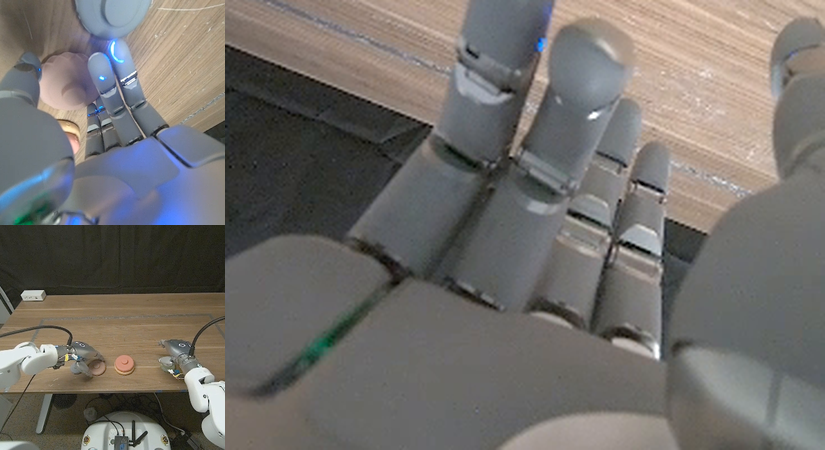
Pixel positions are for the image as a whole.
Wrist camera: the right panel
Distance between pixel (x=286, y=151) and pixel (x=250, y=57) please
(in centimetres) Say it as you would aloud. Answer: Thirteen centimetres.
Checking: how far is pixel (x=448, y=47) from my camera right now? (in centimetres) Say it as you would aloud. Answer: Forty-three centimetres.
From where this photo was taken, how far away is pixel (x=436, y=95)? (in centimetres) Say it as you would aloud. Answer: Fifty-seven centimetres.
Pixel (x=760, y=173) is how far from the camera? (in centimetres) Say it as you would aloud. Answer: Forty-three centimetres.
